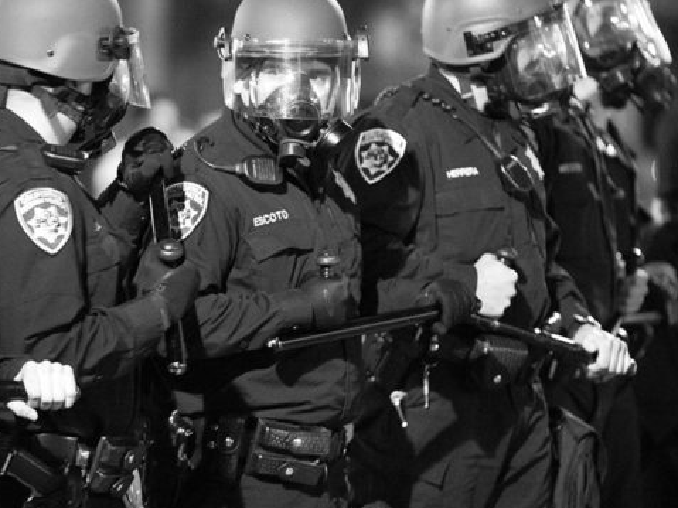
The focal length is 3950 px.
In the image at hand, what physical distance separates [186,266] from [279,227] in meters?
0.78

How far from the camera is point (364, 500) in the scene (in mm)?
10857

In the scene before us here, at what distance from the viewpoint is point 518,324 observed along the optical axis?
11.1 m

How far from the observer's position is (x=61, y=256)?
28.5 feet

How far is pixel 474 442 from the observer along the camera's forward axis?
1092cm

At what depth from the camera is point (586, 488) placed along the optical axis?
36.8 ft

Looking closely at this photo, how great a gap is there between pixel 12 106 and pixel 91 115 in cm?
19

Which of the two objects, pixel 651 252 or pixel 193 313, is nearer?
pixel 193 313

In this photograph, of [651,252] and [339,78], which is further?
[651,252]

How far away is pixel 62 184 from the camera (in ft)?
29.3

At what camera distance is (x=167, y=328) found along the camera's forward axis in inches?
350

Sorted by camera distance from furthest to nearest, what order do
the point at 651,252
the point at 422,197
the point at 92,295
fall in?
1. the point at 651,252
2. the point at 422,197
3. the point at 92,295

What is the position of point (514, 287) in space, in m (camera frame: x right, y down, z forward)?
(0.48, 0.09, 10.75)

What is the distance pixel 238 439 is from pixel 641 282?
327cm

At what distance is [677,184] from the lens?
555 inches

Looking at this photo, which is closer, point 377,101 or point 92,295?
point 92,295

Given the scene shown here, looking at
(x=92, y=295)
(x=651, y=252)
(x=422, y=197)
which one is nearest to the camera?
(x=92, y=295)

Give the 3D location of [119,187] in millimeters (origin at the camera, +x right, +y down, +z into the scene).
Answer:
(-527, -160, 9472)

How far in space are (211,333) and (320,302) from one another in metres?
0.30

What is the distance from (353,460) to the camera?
1091cm

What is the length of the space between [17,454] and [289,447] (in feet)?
3.24

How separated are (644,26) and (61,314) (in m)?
4.60

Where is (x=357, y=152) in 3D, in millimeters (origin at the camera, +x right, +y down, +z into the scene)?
(49, -274, 10601)
